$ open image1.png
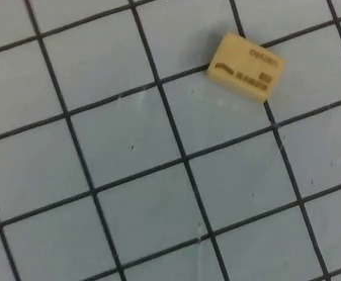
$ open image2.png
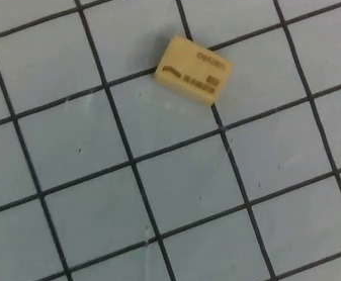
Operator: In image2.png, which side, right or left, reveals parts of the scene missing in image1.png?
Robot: right
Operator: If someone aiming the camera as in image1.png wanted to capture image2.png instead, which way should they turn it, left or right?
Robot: right
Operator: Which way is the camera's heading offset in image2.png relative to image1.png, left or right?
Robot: right
